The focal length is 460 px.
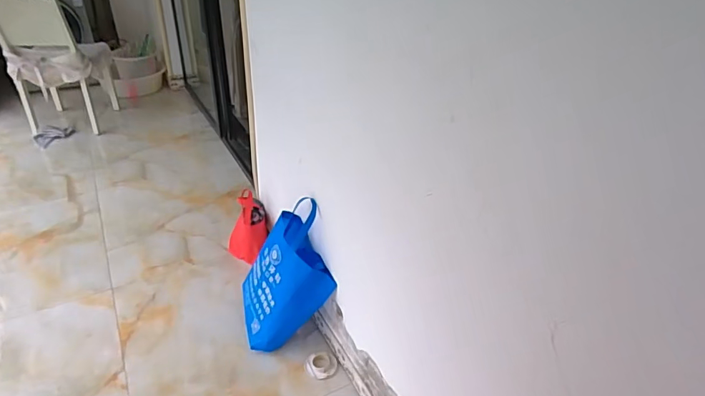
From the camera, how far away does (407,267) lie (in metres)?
1.042

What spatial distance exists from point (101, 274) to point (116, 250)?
146 millimetres

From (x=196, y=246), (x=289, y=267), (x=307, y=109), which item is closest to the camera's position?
(x=307, y=109)

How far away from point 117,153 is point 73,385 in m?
1.468

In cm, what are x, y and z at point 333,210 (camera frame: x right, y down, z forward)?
(-5.3, 3.5, 129.7)

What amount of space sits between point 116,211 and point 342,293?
4.018 feet

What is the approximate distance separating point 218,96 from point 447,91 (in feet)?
6.395

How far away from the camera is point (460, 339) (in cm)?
93.7

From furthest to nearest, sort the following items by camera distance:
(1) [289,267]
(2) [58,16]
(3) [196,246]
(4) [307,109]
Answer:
(2) [58,16] → (3) [196,246] → (1) [289,267] → (4) [307,109]

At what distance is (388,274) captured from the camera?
1.125 m

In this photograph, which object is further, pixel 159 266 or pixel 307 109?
pixel 159 266

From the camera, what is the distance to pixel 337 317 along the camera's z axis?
143.0 cm

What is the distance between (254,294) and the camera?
4.890 feet

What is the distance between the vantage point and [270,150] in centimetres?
162.6

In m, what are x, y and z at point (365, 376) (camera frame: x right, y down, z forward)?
(0.036, 0.512, 1.320)

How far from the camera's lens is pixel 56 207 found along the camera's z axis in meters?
2.008

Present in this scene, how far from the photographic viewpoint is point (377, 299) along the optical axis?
47.42 inches

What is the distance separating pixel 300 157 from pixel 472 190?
0.726 meters

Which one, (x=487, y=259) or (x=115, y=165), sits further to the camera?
(x=115, y=165)

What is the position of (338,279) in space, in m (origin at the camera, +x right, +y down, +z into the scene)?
(-0.042, 0.244, 1.369)

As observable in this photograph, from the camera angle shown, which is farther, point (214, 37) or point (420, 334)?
point (214, 37)

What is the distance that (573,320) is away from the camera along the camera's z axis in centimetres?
64.4

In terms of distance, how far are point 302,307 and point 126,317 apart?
2.093 ft
